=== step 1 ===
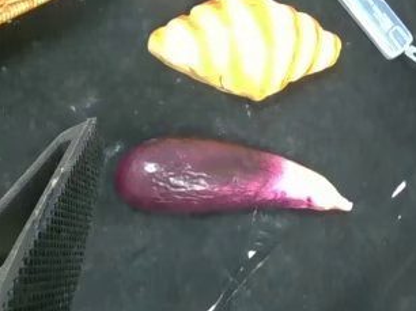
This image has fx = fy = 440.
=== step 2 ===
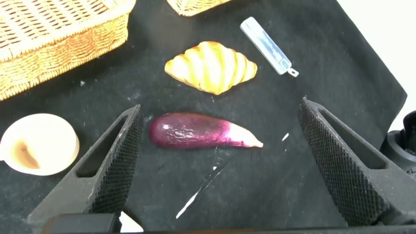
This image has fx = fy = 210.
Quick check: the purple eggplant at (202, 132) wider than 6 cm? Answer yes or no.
no
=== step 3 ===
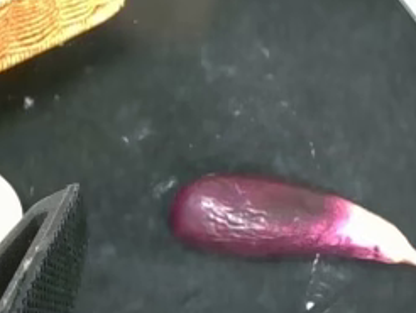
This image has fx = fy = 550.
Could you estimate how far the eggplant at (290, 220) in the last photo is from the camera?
30.6 cm
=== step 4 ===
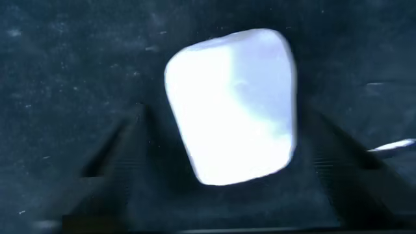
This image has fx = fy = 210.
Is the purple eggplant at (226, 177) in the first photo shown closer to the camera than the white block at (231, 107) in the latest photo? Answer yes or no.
no
